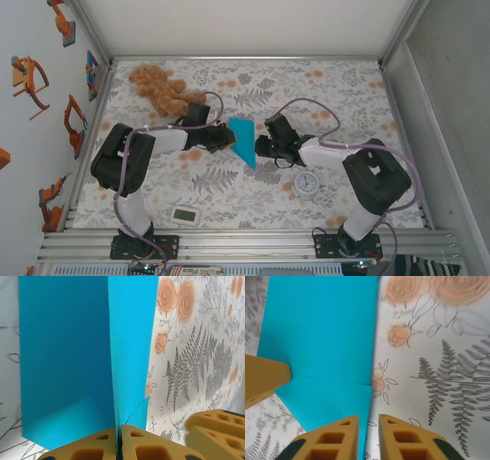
Query: Let me know the depth of the folded turquoise paper seen at (63, 342). Measure in cm.
Result: 8.9 cm.
Query: Let me know the depth of the spot at (63, 299). Measure in cm.
Result: 8.4 cm.
Query: Let me know the depth of the spot at (113, 283). Measure in cm.
Result: 9.9 cm.
Query: Let me know the depth of the spot at (199, 278). Measure in cm.
Result: 20.5 cm.
Query: Let me know the depth of the spot at (198, 339). Measure in cm.
Result: 23.9 cm.
Query: Let me know the depth of the spot at (11, 346). Measure in cm.
Result: 7.8 cm.
